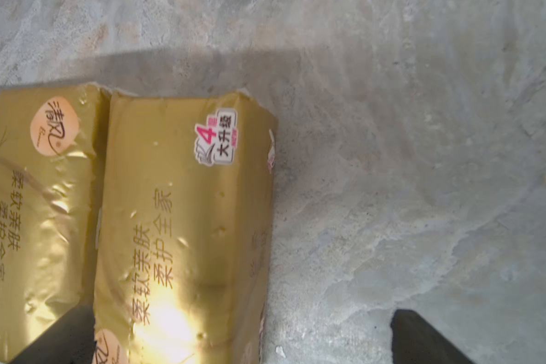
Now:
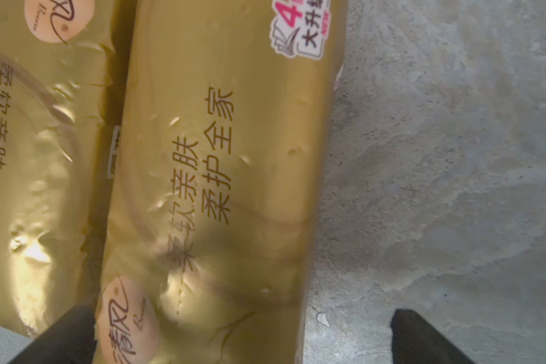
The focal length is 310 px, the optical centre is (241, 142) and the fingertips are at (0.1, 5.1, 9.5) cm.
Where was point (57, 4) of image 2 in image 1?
[52, 127]
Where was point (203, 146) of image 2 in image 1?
[153, 232]
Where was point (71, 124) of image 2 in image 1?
[65, 213]
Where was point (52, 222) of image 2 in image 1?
[54, 288]
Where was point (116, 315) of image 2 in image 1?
[100, 359]
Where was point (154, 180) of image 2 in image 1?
[122, 257]
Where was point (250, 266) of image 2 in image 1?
[190, 318]
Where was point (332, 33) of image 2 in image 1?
[240, 143]
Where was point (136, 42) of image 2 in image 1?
[108, 152]
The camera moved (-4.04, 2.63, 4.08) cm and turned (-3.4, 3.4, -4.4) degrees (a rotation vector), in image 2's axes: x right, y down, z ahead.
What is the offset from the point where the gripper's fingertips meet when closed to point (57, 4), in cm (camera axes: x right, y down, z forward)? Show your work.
Match in image 1: (52, 127)
Lens distortion: small, but non-square pixels can throw off triangulation
Estimated depth ≈ 13.1 cm
Right of the camera ≈ -7.8 cm
Down from the camera ≈ -5.4 cm
From the fingertips = (right, down, depth) - fingertips = (-7.8, -5.4, 13.1) - (0.1, 5.1, 9.5) = (-7.9, -10.5, 3.6) cm
If I closed now, would that point be between the fingertips? no
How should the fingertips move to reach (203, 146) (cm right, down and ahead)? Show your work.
Match in image 1: (153, 232)
Lens distortion: small
Corrected for the turn = (153, 232) rotated by (3.4, -3.4, 4.4) degrees = (128, 206)
Shift in x = 128 - 203 = -75 px
Pixels from centre = 128 - 241 = -113 px
Depth = (focal length × move right - pixels from centre × move ahead) / shift = (310 × (-4.04) - (-113) × 4.08) / (-75) = (-1252.4 - (-461.04)) / (-75) = -791.36 / (-75) = 10.6 cm
Right of the camera = (x - centre x) × depth / focal length = (203 - 241) × 10.6 / 310 = -1.3 cm
Down from the camera = (y - centre y) × depth / focal length = (146 - 142) × 10.6 / 310 = 0.1 cm
From the fingertips = (right, down, depth) - fingertips = (-1.3, 0.1, 10.6) - (0.1, 5.1, 9.5) = (-1.4, -5.0, 1.1) cm
If I closed now, would that point be between the fingertips? no
